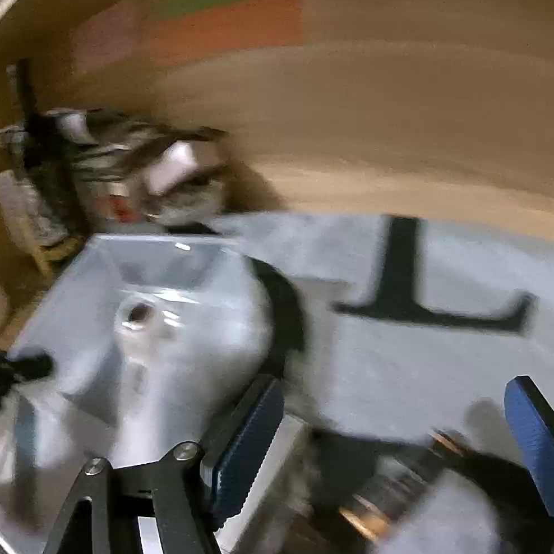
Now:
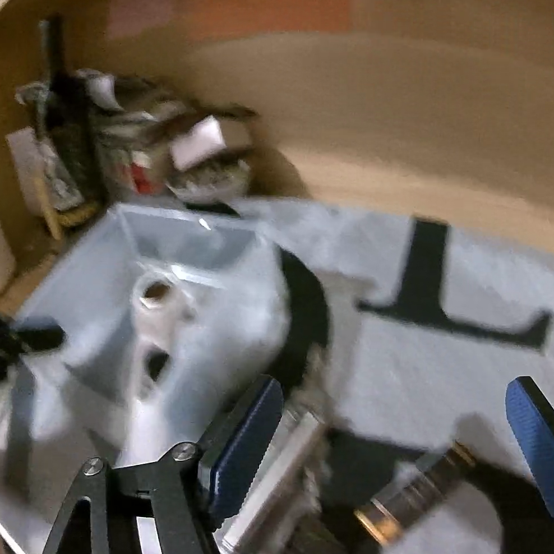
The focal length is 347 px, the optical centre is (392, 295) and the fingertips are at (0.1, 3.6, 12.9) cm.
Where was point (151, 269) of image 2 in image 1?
[133, 293]
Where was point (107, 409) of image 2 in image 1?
[104, 431]
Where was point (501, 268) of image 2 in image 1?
[477, 256]
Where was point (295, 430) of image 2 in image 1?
[279, 434]
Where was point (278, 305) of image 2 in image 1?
[256, 315]
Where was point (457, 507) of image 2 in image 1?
[446, 499]
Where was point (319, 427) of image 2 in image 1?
[304, 430]
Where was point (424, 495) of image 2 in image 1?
[412, 489]
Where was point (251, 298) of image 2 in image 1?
[230, 310]
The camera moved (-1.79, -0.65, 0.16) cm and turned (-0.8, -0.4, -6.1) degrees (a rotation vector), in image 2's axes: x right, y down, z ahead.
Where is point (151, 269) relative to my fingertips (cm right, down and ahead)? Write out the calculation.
Same point in image 1: (133, 293)
Lens distortion: too large to triangulate
Depth ≈ 26.2 cm
Right of the camera ≈ -22.1 cm
Down from the camera ≈ -2.4 cm
From the fingertips = (right, down, depth) − fingertips = (-22.1, -2.4, 26.2) − (0.1, 3.6, 12.9) = (-22.2, -6.0, 13.3) cm
Between the fingers? no
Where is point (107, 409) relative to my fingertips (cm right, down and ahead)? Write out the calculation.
Same point in image 1: (104, 431)
Lens distortion: too large to triangulate
Depth ≈ 17.6 cm
Right of the camera ≈ -20.5 cm
Down from the camera ≈ 8.2 cm
From the fingertips = (right, down, depth) − fingertips = (-20.5, 8.2, 17.6) − (0.1, 3.6, 12.9) = (-20.6, 4.6, 4.7) cm
Between the fingers? no
